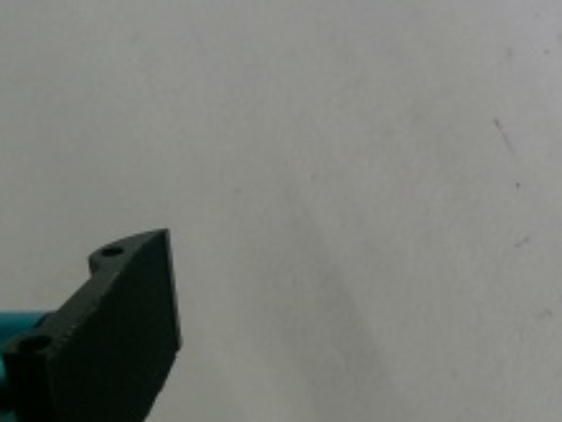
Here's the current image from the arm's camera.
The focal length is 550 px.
Q1. In three-dimensional space, how far apart are the surface at (542, 49) and the surface at (530, 151), in millimeters? Reply in plain English.
A1. roughly 40 millimeters

Q2. In three-dimensional space, how far apart are the surface at (219, 298) and the surface at (370, 288), in millimeters? Reply in plain English.
A2. roughly 53 millimeters

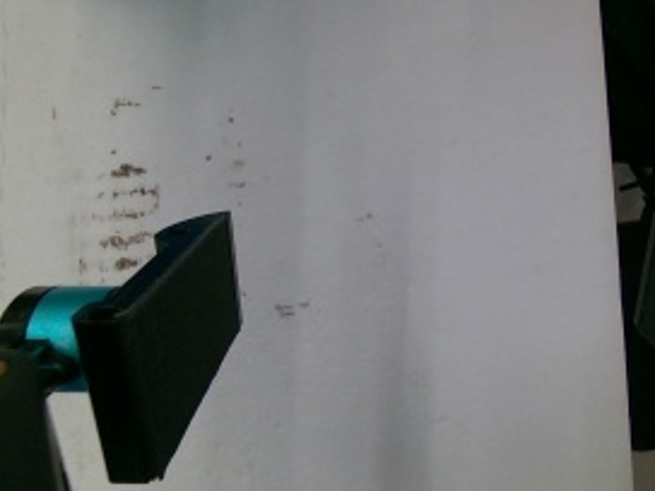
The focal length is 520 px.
Q3. In three-dimensional space, how far apart are the surface at (526, 30) and the surface at (574, 164), in millimeters? Reply in plain English.
A3. roughly 72 millimeters

Q4. In three-dimensional space, how far apart are the surface at (410, 441) and the surface at (189, 472), in millimeters? Reply in plain English.
A4. roughly 105 millimeters

